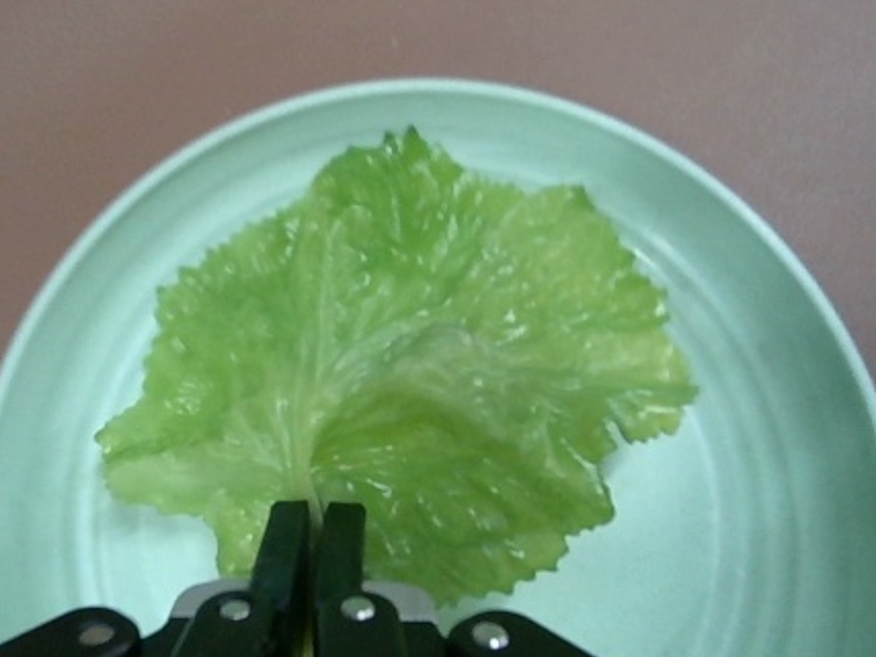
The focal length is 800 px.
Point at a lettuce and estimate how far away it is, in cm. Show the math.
Position in the image: (429, 343)
Edge pixels: (215, 533), (614, 231)
Size in the image = sqrt((614 - 215)^2 + (533 - 231)^2) = 500 px
Actual size ≈ 11.0 cm
Depth = focal length * actual size / size in the image = 800 * 11.0 / 500 = 17.6 cm
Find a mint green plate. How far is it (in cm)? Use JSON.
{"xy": [749, 580], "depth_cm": 17.5}
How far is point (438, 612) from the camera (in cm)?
16.2
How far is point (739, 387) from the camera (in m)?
0.190
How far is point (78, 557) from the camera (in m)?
0.180
